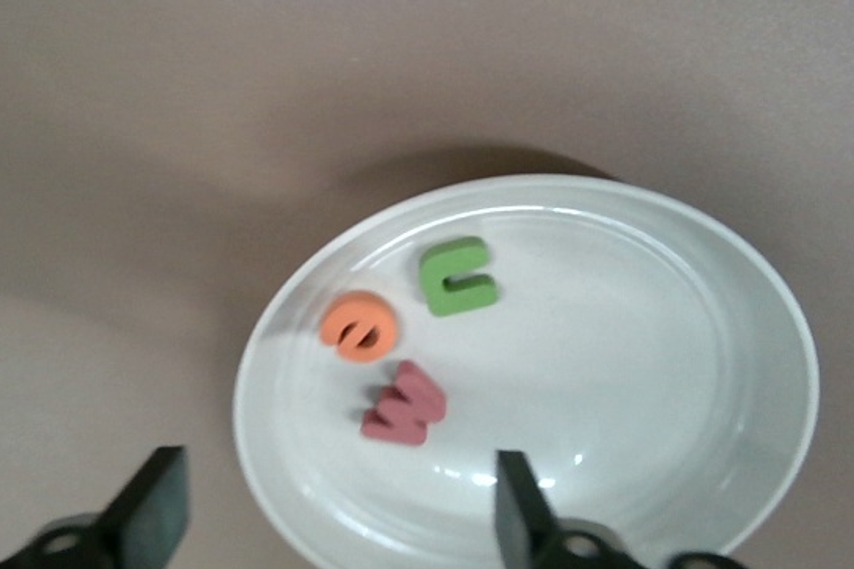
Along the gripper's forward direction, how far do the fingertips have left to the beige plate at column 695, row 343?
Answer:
0.049 m.
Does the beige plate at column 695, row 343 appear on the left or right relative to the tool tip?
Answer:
From what I can see, right.
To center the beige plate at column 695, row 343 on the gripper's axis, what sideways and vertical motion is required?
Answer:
Move 0.120 m right and 0.022 m up.
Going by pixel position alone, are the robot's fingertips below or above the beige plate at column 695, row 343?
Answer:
In the image, the robot's fingertips are below the beige plate at column 695, row 343.
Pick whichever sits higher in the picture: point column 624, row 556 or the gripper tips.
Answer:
The gripper tips are higher in the picture.
